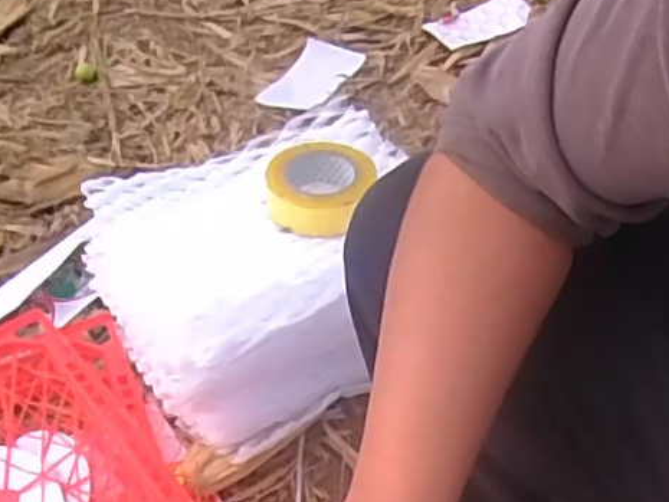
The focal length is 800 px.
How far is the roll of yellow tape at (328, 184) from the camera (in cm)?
90.7
